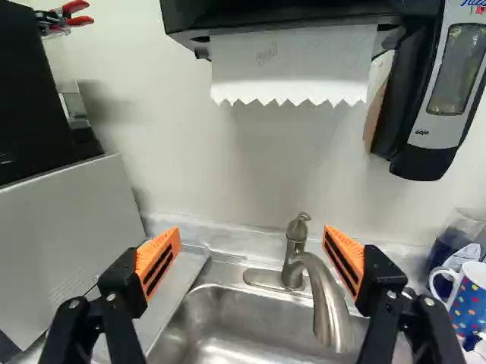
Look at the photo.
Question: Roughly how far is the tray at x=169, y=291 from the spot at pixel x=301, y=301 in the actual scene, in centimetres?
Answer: Roughly 33.7 cm

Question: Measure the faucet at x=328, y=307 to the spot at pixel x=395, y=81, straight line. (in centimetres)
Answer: Roughly 40.4 cm

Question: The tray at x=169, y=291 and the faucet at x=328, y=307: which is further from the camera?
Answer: The tray

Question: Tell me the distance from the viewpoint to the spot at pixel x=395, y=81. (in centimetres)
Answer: Roughly 32.9 cm

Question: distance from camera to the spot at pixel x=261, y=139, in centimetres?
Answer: Roughly 45.5 cm

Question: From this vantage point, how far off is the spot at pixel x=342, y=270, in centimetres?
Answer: Roughly 14.4 cm

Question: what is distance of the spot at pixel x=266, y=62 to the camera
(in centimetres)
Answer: Roughly 22.5 cm

